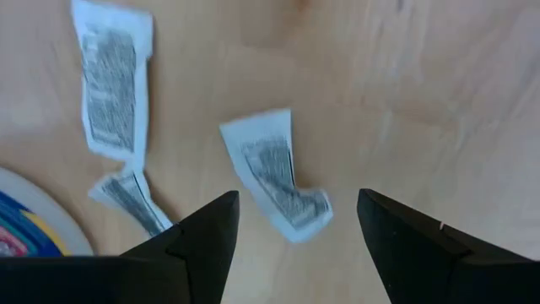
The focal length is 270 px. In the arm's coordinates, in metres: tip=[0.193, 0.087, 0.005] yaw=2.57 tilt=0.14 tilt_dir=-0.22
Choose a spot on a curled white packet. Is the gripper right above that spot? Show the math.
Curled white packet: pixel (274, 172)
Going straight down, the gripper lands at: (298, 186)
Offset right in the picture ≈ -0.011 m
Offset up in the picture ≈ 0.006 m
Picture right, in the arm's axes = (cos(yaw), sin(yaw)) = (cos(2.57), sin(2.57)) = (-0.841, 0.541)
Picture up, in the arm's axes = (-sin(yaw), cos(yaw)) = (-0.541, -0.841)
Move = offset right × picture right + offset up × picture up = -0.011 × (-0.841, 0.541) + 0.006 × (-0.541, -0.841) = (0.006, -0.011) m
New position = tip + move = (0.193, 0.087) + (0.006, -0.011) = (0.199, 0.076) m
Distance to move = √(0.006² + (-0.011)²) = 0.013 m
Lined up (within 0.02 m)? 0.013 < 0.02, so yes
